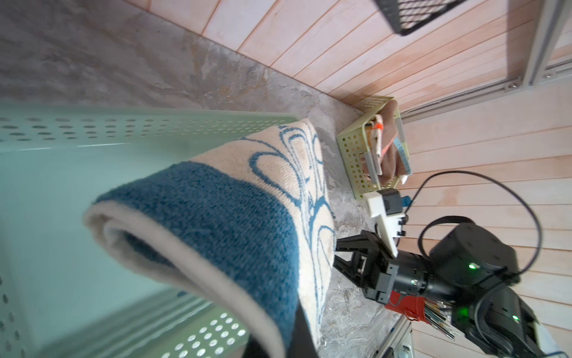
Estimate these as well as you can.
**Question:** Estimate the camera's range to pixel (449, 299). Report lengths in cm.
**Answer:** About 28.9 cm from the camera.

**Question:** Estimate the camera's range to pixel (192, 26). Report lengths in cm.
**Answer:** About 29.4 cm from the camera.

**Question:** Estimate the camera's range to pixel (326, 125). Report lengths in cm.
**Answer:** About 51.9 cm from the camera.

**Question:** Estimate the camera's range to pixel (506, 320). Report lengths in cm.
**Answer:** About 24.6 cm from the camera.

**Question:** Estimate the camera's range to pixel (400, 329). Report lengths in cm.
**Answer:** About 74.1 cm from the camera.

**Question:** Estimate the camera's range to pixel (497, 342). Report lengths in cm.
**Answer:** About 24.7 cm from the camera.

